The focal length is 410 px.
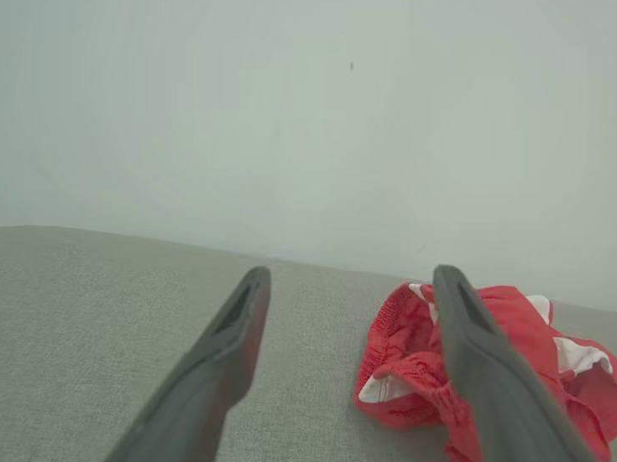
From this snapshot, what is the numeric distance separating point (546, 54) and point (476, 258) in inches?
13.13

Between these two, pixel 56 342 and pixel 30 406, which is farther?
pixel 56 342

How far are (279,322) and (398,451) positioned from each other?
154mm

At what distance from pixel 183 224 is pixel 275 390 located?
43.9 cm

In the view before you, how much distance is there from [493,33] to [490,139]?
150mm

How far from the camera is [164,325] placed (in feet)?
1.11

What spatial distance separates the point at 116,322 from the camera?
1.091 feet

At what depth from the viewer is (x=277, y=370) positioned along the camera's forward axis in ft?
1.00

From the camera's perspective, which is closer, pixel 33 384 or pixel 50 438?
pixel 50 438

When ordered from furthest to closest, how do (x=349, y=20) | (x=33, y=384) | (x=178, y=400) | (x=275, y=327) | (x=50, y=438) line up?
(x=349, y=20), (x=275, y=327), (x=33, y=384), (x=50, y=438), (x=178, y=400)

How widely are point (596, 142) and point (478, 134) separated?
20.5 cm

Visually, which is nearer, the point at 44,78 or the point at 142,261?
the point at 142,261

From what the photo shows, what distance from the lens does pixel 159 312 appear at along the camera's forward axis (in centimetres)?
35.3

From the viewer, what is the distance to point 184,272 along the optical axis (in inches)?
16.98

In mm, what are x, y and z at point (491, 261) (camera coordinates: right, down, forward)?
(326, 53, 696)

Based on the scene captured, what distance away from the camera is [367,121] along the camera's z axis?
623 millimetres

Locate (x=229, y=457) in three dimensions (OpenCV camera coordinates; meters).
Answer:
(-0.047, 0.134, 0.234)

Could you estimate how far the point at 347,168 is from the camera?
64.4 cm

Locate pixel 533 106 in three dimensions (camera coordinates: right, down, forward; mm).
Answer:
(349, -194, 615)

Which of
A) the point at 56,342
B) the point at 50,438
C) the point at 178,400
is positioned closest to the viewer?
the point at 178,400

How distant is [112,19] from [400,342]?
1.841 ft

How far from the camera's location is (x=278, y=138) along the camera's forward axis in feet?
2.07

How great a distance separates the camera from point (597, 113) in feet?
2.02
